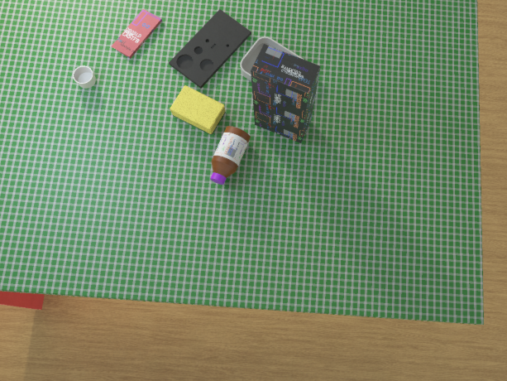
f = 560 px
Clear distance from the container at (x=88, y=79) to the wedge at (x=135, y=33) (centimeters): 7 cm
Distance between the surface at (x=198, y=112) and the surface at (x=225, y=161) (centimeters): 13 cm
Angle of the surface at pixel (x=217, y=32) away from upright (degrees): 90°
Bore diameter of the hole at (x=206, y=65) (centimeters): 3 cm
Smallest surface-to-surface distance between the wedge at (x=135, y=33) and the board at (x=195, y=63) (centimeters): 8 cm
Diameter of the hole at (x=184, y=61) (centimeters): 4 cm
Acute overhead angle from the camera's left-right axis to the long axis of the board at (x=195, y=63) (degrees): 51°
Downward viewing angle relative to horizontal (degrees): 75°
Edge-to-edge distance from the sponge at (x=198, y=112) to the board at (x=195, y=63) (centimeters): 2 cm
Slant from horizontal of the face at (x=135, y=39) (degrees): 10°
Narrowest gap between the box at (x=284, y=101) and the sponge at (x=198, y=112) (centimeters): 7 cm
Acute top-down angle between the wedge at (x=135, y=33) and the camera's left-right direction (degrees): 56°
